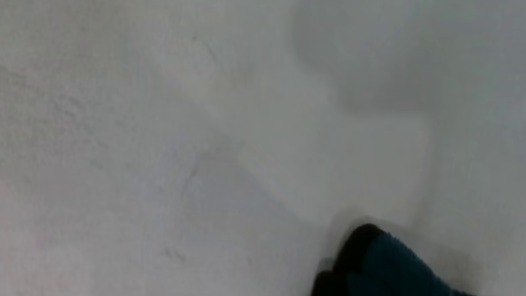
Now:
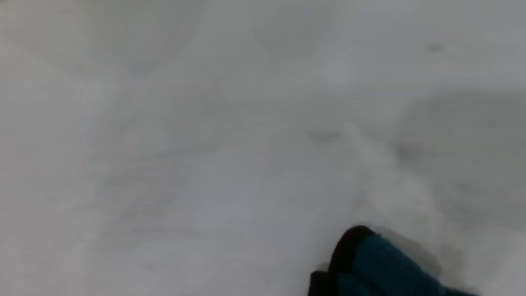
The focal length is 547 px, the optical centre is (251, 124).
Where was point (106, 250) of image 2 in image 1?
out of view
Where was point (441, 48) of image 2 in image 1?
out of view
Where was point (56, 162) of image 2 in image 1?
out of view
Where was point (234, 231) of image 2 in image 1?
out of view
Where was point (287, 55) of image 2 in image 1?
out of view
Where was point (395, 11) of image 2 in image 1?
out of view
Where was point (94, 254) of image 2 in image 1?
out of view
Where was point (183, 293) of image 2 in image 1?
out of view
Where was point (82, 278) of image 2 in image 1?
out of view
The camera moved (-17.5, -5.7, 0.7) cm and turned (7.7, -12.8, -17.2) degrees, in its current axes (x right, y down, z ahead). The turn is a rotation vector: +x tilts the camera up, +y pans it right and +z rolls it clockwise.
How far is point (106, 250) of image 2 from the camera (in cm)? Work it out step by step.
In image 1: out of view, so can't triangulate
Depth ≈ 23.1 cm
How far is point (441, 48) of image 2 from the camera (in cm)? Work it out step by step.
In image 1: out of view, so can't triangulate
Depth ≈ 22.1 cm
